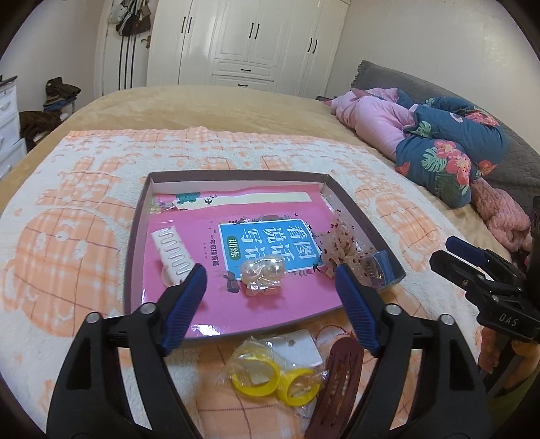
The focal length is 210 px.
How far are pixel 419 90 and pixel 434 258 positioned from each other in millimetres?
1774

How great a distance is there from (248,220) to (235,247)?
54 mm

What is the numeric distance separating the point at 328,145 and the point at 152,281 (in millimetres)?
610

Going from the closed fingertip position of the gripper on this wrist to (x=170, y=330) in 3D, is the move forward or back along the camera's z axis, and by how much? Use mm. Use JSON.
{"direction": "back", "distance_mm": 67}

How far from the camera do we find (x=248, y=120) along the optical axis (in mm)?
661

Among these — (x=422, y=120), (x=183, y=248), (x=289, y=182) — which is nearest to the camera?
(x=183, y=248)

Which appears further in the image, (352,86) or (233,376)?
(352,86)

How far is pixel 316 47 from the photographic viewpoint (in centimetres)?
201.6

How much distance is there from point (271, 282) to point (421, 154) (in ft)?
2.293

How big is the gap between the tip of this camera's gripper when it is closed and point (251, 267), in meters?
0.064

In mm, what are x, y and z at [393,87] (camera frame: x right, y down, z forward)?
(1059, -1096, 1303)

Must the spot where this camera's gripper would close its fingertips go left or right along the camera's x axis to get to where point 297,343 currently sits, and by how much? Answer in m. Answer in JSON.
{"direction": "right", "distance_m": 0.025}

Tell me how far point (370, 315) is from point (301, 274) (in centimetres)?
16.4

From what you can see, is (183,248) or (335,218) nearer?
(183,248)

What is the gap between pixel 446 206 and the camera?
533 millimetres

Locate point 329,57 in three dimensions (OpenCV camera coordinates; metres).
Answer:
(0.821, -2.148, 2.148)

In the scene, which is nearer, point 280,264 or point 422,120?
point 280,264

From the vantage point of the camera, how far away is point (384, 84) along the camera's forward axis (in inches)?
54.14

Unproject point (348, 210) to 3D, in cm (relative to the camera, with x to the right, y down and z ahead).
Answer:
(12.7, -0.7, 31.9)

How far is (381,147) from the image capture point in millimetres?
741

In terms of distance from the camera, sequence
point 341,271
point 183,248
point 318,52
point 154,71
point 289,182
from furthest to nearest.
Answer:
point 318,52, point 154,71, point 289,182, point 183,248, point 341,271

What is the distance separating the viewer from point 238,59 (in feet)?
6.333

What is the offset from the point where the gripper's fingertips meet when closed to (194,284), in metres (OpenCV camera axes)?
(-0.036, -0.001, -0.039)

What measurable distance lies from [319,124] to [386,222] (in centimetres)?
66.6

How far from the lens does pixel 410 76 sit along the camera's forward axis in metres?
1.208

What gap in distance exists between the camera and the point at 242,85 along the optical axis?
7.152 feet

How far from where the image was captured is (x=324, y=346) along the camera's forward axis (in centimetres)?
16.9
